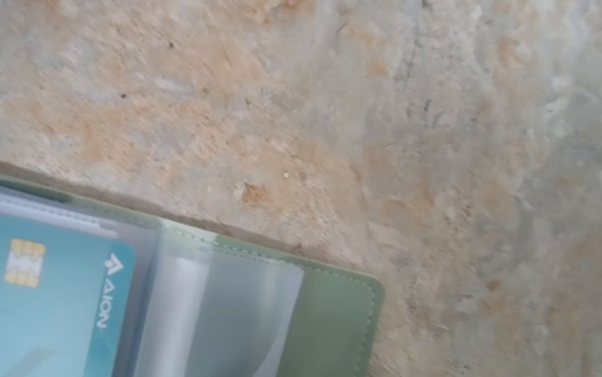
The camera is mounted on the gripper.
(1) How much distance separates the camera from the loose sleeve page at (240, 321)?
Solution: The camera is separated from the loose sleeve page at (240, 321) by 10.2cm.
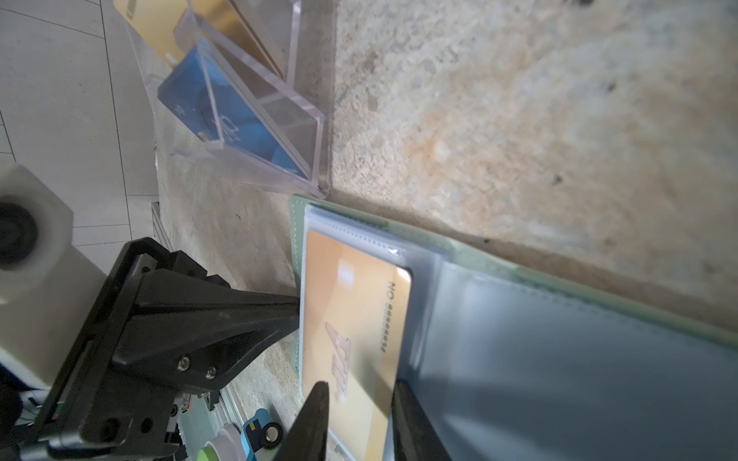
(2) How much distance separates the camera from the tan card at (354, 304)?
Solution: The camera is separated from the tan card at (354, 304) by 9.6cm.
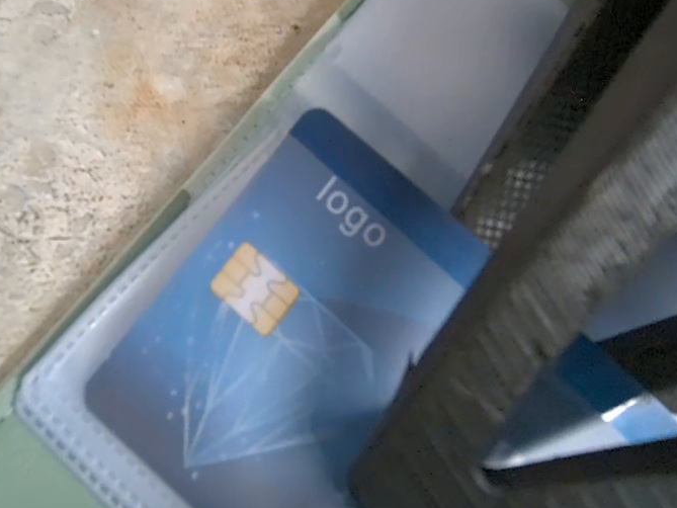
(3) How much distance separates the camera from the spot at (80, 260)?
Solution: The camera is separated from the spot at (80, 260) by 10.4cm.
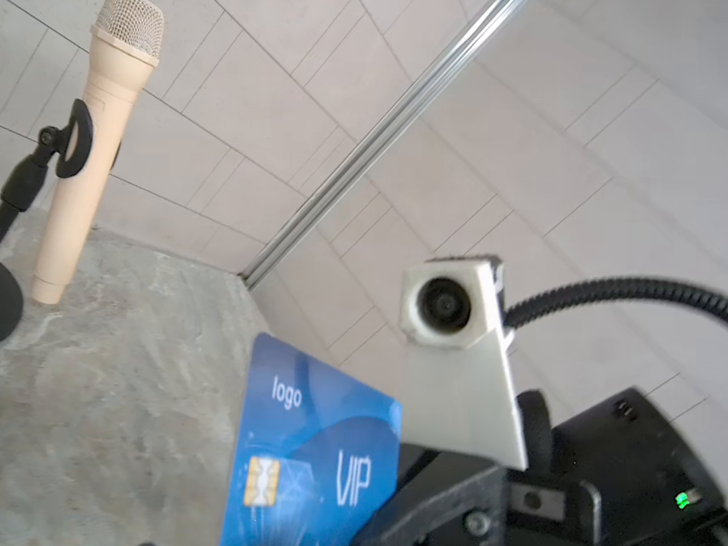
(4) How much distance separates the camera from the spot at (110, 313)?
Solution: The camera is separated from the spot at (110, 313) by 53.3cm.
